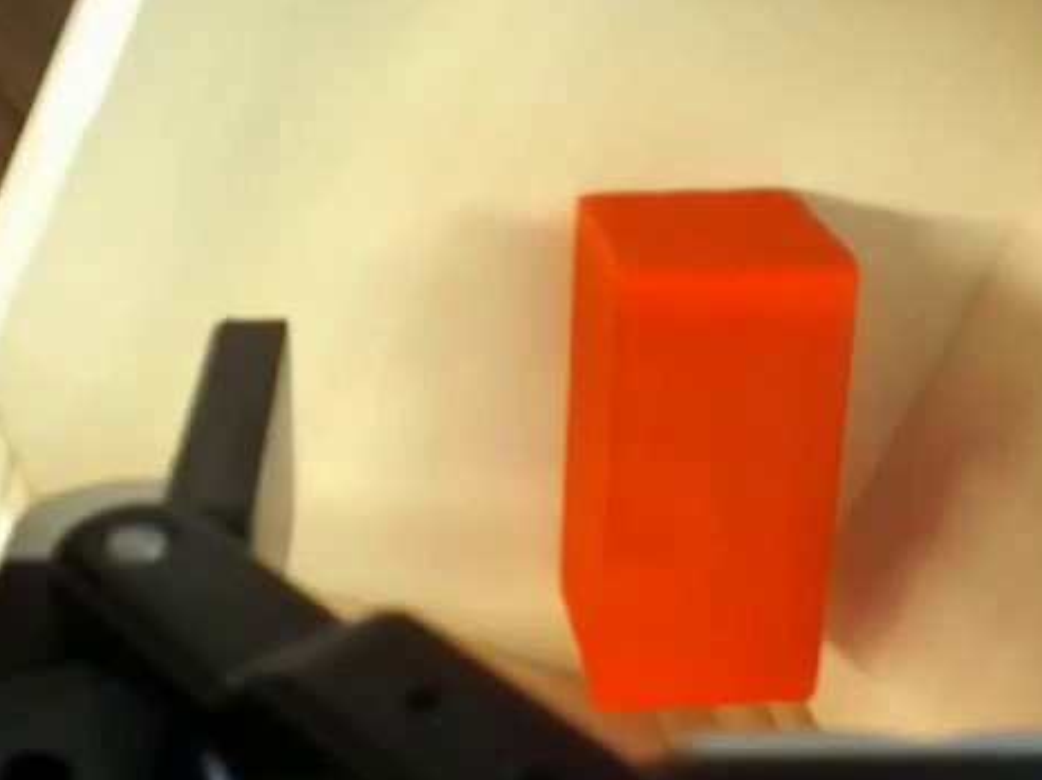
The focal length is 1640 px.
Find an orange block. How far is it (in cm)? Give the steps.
Position in the image: (718, 283)
Edges: (697, 704), (720, 193)
Span in pixels = √((720 - 697)² + (704 - 193)²) = 512 px
Physical span ≈ 6.3 cm
Depth = focal length × physical span / span in pixels = 1640 × 6.3 / 512 = 20.2 cm
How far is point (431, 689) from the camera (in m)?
0.092
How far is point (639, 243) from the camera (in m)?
0.197
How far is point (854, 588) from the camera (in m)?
0.223
